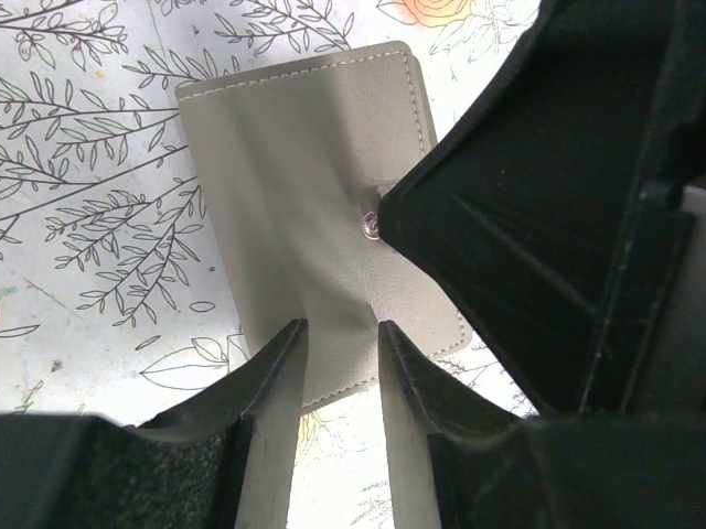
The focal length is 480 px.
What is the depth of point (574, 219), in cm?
7.9
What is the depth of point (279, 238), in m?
0.141
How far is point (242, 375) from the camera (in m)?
0.097
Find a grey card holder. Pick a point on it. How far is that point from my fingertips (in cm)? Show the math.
Where the fingertips would meet: at (342, 329), depth ≈ 14.9 cm
Grey card holder: at (310, 132), depth ≈ 14.1 cm
Forward = object depth − fingertip depth = 14.1 − 14.9 = -0.8 cm
Right of the fingertips ≈ -1.0 cm
Down from the fingertips ≈ -5.9 cm
Distance = √(forward² + right² + down²) = √((-0.8)² + (-1.0)² + (-5.9)²) = 6.0 cm
